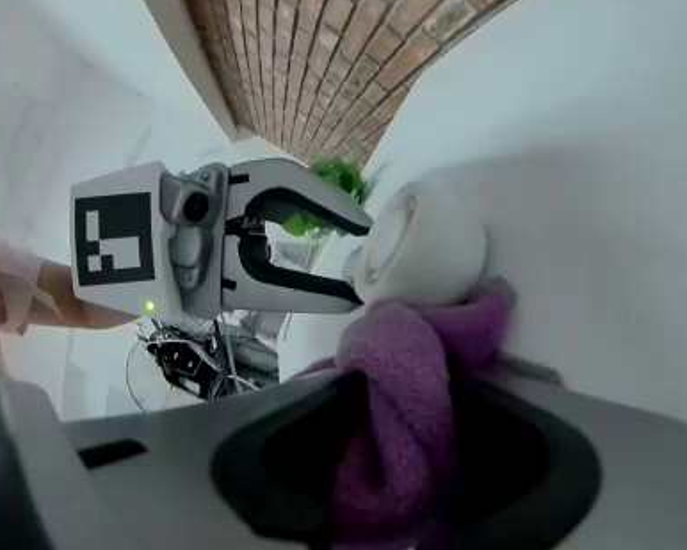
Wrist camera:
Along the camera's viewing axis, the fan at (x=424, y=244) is 11.4 cm out.
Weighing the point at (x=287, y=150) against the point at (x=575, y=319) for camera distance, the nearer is the point at (x=575, y=319).
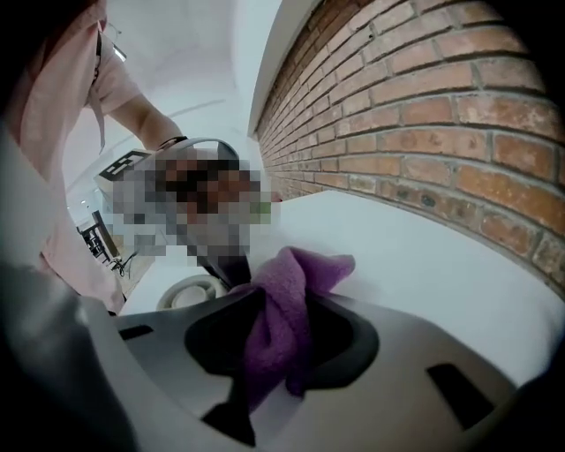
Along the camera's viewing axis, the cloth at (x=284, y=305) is 8.2 cm out.
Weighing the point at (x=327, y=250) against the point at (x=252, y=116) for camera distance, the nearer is the point at (x=327, y=250).
